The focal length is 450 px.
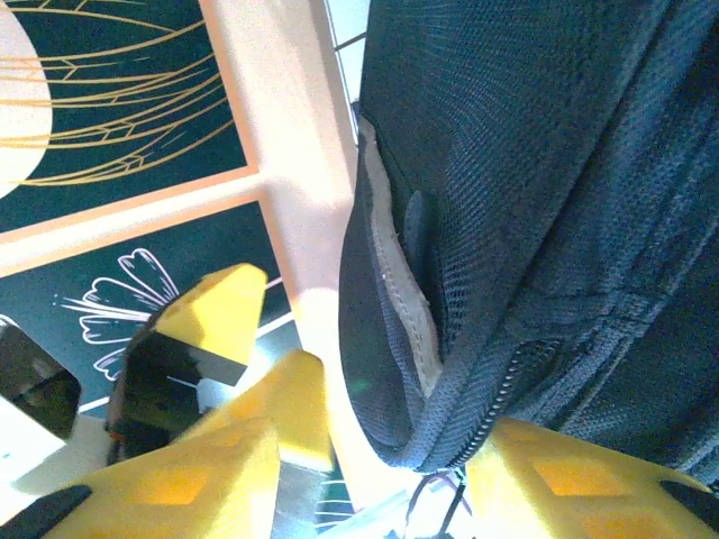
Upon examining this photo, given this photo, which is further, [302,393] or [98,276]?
[98,276]

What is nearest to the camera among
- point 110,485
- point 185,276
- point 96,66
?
point 110,485

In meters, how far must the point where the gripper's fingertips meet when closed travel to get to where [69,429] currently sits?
0.146

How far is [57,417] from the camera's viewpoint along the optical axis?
0.174m

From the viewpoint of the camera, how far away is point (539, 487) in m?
0.063

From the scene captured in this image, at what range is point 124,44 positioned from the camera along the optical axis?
1.451 feet

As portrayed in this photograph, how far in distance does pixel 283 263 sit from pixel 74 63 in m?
0.302

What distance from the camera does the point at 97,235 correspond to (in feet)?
1.581

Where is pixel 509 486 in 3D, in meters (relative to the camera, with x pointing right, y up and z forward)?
(0.022, -0.032, 0.066)

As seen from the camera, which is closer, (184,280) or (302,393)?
(302,393)

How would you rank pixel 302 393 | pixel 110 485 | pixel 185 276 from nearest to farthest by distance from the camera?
1. pixel 110 485
2. pixel 302 393
3. pixel 185 276

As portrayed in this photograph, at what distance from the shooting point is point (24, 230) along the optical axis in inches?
17.88

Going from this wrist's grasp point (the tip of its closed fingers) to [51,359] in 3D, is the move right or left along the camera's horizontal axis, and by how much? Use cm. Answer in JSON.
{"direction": "left", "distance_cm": 13.9}

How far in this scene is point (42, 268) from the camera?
470mm

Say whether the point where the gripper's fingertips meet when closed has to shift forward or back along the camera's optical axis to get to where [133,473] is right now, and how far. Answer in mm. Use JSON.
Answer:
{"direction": "back", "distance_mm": 25}

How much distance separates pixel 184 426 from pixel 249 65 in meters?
0.414

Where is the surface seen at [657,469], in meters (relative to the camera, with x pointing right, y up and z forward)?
(0.044, -0.029, 0.064)

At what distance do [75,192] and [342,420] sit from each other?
0.469 metres

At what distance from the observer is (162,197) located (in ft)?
1.630

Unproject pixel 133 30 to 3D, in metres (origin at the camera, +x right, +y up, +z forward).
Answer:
(-0.228, 0.245, 0.442)

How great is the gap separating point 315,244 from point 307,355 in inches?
16.99

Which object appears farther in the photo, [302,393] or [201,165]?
[201,165]

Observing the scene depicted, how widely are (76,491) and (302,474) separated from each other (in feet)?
0.307

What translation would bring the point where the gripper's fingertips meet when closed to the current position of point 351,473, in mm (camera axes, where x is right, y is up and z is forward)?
(-15, -291, 630)

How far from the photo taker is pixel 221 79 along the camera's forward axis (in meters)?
0.486

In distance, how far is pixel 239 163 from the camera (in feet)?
1.704

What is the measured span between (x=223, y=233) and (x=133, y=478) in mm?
492
